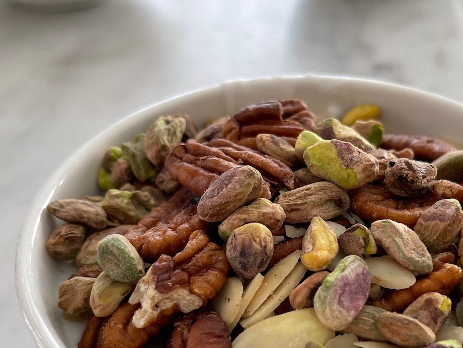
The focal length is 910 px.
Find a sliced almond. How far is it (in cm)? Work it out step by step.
Position in the image: (273, 282)
Opposite edges: (243, 317), (299, 250)
Size in the image = √((299 − 243)² + (317 − 250)²) = 87 px
True size ≈ 1.9 cm
Depth = focal length × true size ÷ size in the image = 910 × 1.9 ÷ 87 = 19.9 cm
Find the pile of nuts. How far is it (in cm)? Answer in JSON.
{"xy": [309, 277], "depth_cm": 19.9}
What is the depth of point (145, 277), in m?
0.197
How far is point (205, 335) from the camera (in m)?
0.190
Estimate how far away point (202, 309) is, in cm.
19.9
